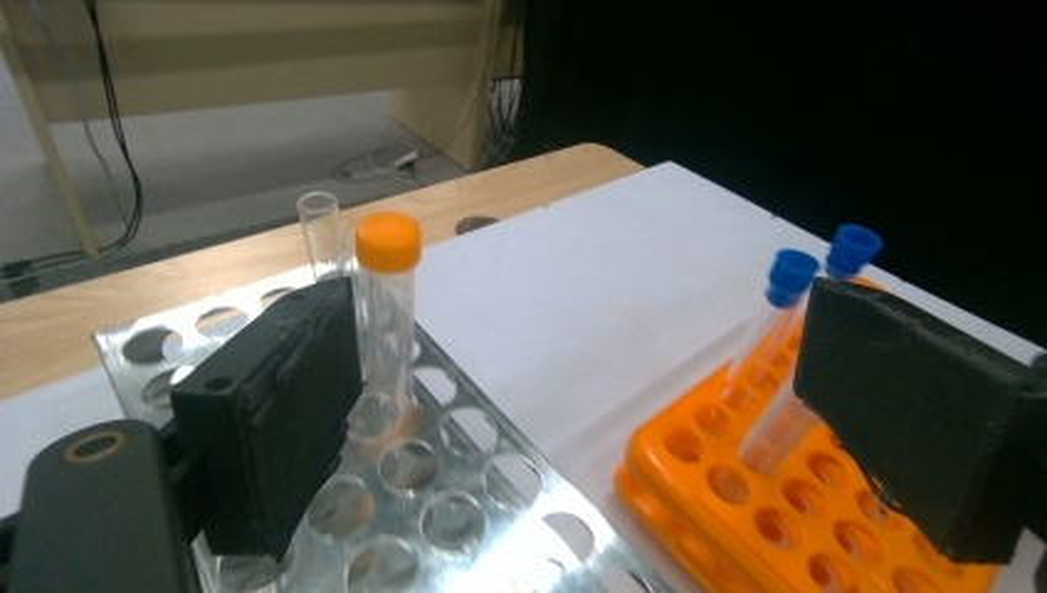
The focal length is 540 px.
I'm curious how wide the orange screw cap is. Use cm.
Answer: Approximately 2.0cm.
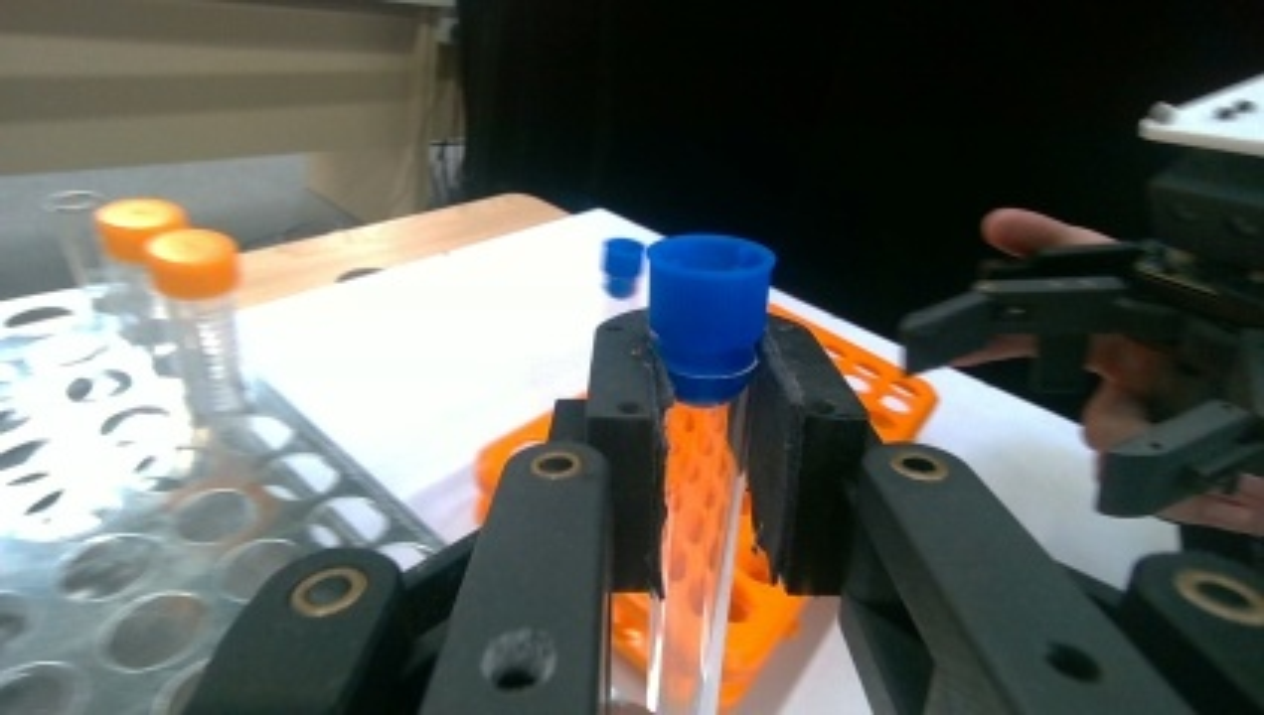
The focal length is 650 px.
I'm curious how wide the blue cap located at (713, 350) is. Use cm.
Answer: Approximately 1.6cm.
